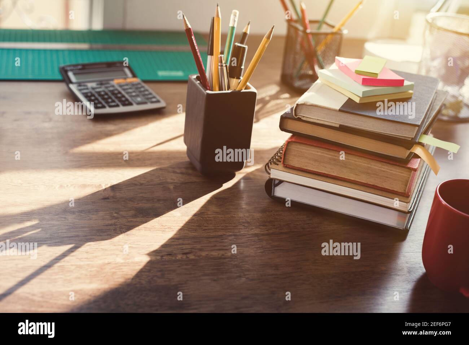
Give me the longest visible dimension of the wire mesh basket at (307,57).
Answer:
Roughly 0.115 m.
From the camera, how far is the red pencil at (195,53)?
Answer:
0.882 m or so.
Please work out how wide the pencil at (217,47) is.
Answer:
I'd estimate 0.007 m.
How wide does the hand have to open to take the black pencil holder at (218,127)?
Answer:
0.079 m, roughly.
